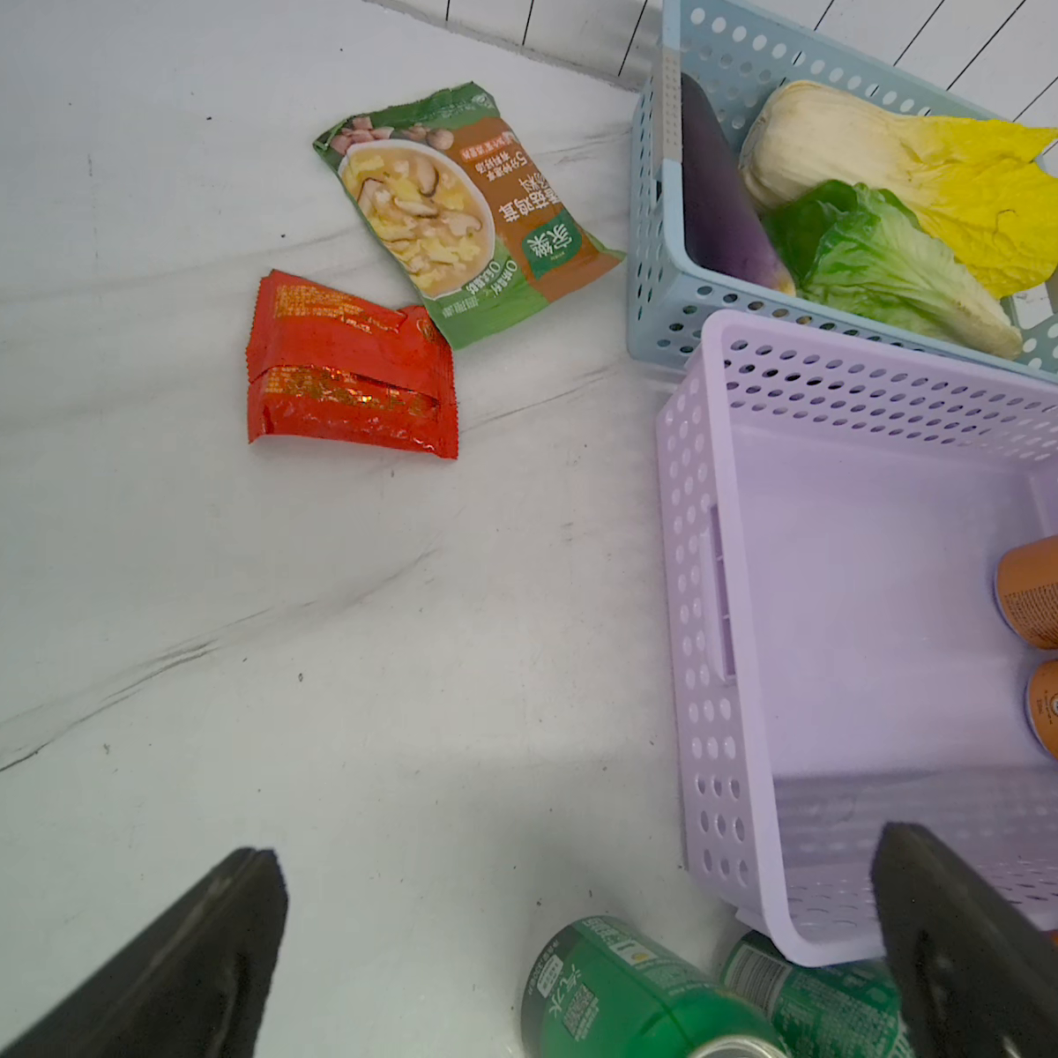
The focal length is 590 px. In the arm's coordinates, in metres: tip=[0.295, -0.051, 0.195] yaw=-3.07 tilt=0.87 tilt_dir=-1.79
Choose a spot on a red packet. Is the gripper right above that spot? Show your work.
Red packet: pixel (350, 380)
Where the gripper would land: (402, 802)
Gap right in the image ≈ -0.040 m
Gap up in the image ≈ 0.173 m
Image right, in the arm's axes = (cos(yaw), sin(yaw)) = (cos(-3.07), sin(-3.07)) = (-0.997, -0.072)
Image up, in the arm's axes = (-sin(yaw), cos(yaw)) = (0.072, -0.997)
Move = gap right × image right + gap up × image up = -0.040 × (-0.997, -0.072) + 0.173 × (0.072, -0.997) = (0.052, -0.170) m
Goal = tip + move = (0.295, -0.051) + (0.052, -0.170) = (0.347, -0.221) m
Length of the move = √(0.052² + (-0.170)²) = 0.178 m
Lined up (within 0.02 m)? 0.178 ≥ 0.02, so no
